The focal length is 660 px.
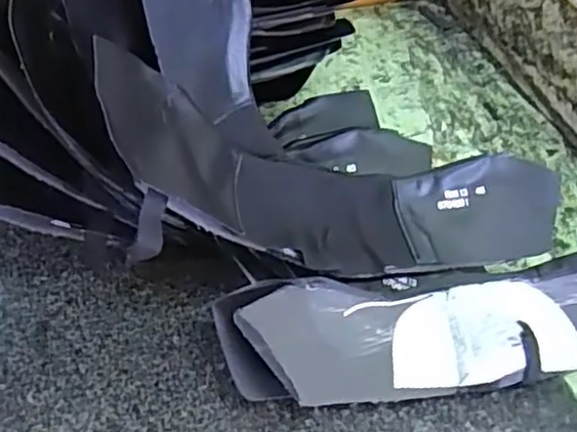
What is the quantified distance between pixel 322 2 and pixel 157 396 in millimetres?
274

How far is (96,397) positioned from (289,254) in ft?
0.435

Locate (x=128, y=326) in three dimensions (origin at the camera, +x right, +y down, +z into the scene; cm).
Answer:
(-9.5, 6.6, 39.3)

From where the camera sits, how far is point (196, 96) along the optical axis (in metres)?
0.353

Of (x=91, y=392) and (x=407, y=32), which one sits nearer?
(x=91, y=392)

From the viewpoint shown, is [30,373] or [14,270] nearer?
[30,373]

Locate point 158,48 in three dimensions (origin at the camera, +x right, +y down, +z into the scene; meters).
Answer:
(-0.066, -0.085, 0.333)

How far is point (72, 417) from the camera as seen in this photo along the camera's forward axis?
0.354m

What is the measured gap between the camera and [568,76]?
0.598 m

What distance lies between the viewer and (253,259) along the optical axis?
380 mm

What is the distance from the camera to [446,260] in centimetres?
43.3

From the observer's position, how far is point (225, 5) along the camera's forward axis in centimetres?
36.1

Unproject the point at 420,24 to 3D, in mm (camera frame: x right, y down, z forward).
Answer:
(140, -203, 706)

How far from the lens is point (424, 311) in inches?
15.66

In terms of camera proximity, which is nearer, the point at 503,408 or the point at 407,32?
the point at 503,408

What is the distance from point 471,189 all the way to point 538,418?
0.148m

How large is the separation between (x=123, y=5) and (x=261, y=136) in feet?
0.409

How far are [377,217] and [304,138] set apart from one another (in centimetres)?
8.5

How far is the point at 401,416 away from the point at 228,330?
0.113 metres

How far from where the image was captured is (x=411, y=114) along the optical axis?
605 mm

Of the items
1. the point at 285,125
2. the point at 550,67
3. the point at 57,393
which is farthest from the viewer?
the point at 550,67

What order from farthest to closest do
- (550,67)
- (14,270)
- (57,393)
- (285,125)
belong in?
(550,67)
(285,125)
(14,270)
(57,393)

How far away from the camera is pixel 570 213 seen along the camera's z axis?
21.48 inches
